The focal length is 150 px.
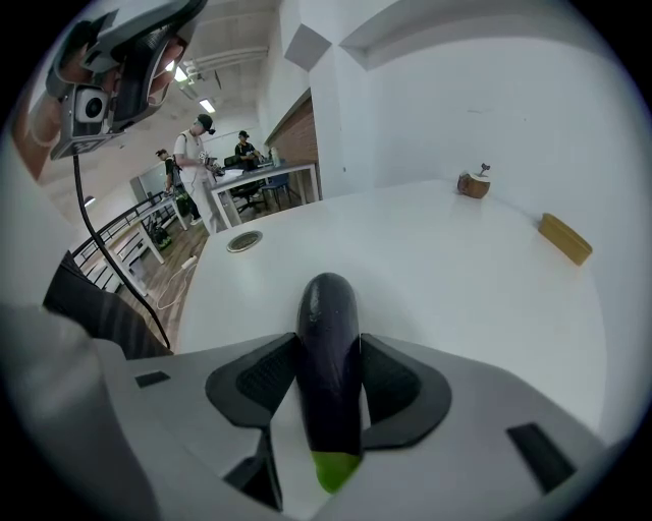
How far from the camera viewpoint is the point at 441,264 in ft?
0.557

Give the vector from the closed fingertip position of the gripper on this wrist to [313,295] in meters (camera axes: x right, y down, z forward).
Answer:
(-0.004, -0.025, 0.007)

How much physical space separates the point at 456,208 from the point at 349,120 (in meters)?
0.794

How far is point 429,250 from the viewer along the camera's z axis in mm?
192

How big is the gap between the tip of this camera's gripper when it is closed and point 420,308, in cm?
9.8

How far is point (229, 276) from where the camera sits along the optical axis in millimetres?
193

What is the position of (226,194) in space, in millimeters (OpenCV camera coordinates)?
(-1827, -1152, 2369)

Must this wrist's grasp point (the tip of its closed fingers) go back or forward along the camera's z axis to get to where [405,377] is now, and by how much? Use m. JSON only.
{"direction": "back", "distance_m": 0.050}

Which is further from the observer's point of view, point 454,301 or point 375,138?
point 375,138

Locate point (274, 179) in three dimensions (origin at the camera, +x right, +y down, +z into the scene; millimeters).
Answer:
(-1058, -1575, 2775)

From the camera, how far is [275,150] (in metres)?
1.546

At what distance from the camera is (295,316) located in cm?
13.9

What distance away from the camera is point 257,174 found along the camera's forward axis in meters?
1.530

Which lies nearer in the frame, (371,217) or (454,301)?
(454,301)

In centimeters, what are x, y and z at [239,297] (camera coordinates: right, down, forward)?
(-10.3, 4.6, 16.3)

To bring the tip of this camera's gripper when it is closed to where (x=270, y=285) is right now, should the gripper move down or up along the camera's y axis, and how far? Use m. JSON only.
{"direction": "up", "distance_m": 0.021}

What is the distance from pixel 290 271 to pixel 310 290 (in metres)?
0.078

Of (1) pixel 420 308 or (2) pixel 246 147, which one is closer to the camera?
(1) pixel 420 308

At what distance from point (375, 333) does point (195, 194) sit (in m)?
2.316

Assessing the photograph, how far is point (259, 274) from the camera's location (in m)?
0.191

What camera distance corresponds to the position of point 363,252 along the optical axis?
0.666 ft

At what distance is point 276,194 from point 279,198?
14.37 inches

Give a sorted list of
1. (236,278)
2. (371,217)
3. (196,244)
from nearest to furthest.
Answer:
(236,278) → (371,217) → (196,244)

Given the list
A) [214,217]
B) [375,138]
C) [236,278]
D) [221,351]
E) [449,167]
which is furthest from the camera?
[214,217]

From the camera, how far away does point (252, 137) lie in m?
4.601

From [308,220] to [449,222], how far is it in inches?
11.07

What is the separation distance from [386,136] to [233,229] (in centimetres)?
89.1
